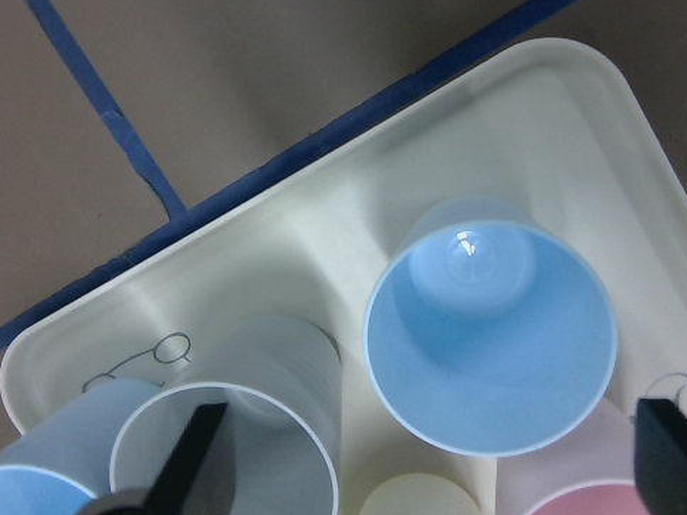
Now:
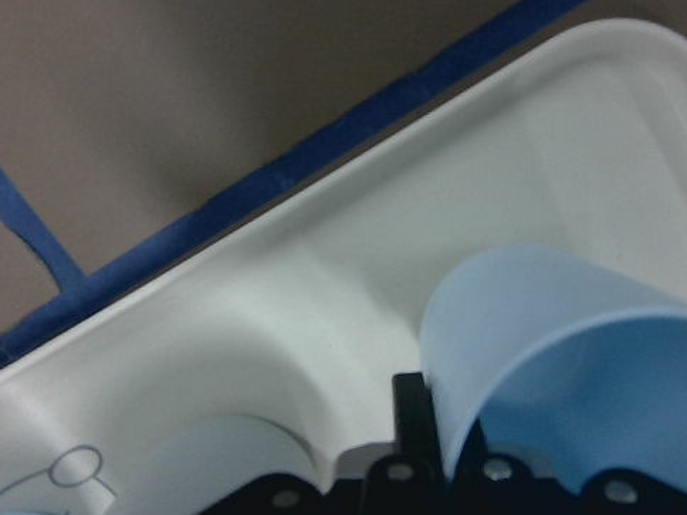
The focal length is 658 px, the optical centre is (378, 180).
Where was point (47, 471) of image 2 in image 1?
[152, 351]
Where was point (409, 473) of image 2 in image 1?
on the gripper
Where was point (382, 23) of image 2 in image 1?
[392, 39]
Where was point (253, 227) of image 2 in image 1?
[300, 177]
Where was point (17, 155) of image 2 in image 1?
[147, 125]
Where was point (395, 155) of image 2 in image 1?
[399, 130]
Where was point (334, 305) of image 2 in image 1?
[355, 237]
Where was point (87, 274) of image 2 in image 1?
[188, 208]
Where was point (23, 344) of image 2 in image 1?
[142, 256]
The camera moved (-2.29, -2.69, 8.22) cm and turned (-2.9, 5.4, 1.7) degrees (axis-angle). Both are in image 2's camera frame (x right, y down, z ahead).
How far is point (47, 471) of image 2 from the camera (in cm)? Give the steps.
Same point in image 1: (152, 351)
Lens distortion: small
Without the rotation = (152, 351) rotated by (2.9, -5.4, -1.7) degrees = (88, 329)
Parallax in y = 329 − 471 = -142 px
Pixels from centre = 329 − 180 = 149 px
Depth = (focal length × move down − pixels from centre × move ahead) ÷ parallax = (658 × (-2.69) − 149 × 8.22) ÷ (-142) = (-1770.02 − 1224.78) ÷ (-142) = -2994.8 ÷ (-142) = 21.1 cm
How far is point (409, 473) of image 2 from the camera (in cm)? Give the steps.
Same point in image 1: it moves with the camera, so can't triangulate
Depth ≈ 11.3 cm
